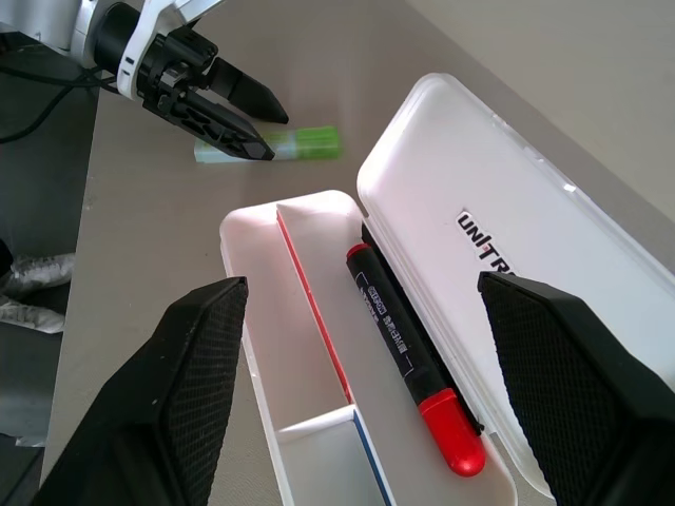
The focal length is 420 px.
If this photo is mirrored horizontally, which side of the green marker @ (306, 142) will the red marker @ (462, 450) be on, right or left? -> Left
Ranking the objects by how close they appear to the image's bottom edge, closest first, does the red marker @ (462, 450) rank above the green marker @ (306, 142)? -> Yes
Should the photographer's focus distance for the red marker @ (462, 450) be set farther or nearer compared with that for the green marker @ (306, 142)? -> Nearer
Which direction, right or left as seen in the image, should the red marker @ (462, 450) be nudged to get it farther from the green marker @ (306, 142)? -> Right
